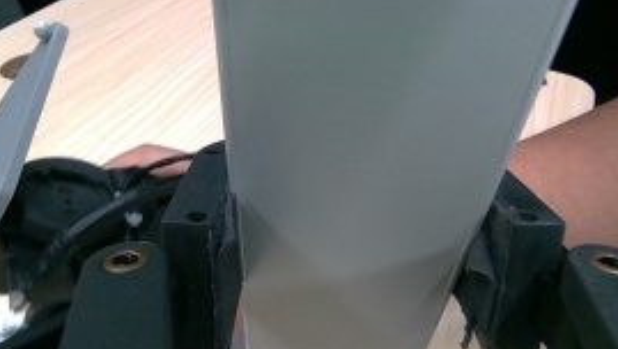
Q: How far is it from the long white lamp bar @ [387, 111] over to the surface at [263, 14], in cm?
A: roughly 2.1 centimetres
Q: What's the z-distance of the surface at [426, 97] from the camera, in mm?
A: roughly 67 millimetres
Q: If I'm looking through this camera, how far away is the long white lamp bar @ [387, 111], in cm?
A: roughly 6.9 centimetres
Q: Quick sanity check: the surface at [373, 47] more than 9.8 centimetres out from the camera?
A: nope
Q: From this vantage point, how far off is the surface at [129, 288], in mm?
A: roughly 64 millimetres
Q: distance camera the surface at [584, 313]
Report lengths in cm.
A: roughly 6.5 centimetres
